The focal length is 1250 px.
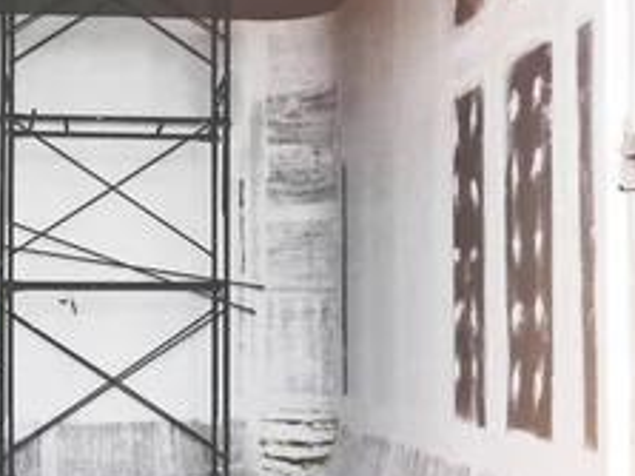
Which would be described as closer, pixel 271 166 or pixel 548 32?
pixel 548 32

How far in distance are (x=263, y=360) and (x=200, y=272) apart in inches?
44.6

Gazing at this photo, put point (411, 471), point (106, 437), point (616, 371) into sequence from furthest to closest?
point (106, 437) → point (411, 471) → point (616, 371)

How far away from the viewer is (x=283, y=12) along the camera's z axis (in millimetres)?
13858

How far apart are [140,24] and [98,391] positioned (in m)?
3.88

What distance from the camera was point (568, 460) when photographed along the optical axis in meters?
7.10

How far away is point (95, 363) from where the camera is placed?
12.8m

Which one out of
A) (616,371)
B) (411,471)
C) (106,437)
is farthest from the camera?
(106,437)

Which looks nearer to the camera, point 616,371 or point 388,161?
point 616,371

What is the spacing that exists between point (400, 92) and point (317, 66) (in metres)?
2.83

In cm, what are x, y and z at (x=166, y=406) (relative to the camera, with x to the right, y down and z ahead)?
(-157, 175, 1289)

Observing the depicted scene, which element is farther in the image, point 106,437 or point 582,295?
point 106,437

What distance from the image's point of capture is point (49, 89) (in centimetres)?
1300

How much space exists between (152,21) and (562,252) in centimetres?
686

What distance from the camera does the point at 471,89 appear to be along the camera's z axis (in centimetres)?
881

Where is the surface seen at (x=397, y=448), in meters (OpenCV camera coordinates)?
(0.68, 1.80, 10.61)

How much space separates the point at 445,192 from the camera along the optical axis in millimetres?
9376

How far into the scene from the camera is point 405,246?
10.5m

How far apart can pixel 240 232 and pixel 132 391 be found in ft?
6.59

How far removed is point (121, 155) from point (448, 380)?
5.21 metres

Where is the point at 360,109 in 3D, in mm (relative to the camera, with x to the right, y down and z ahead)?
(406, -1230, 12184)

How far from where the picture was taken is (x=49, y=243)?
12.8 metres

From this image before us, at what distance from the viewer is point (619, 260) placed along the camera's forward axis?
662 centimetres
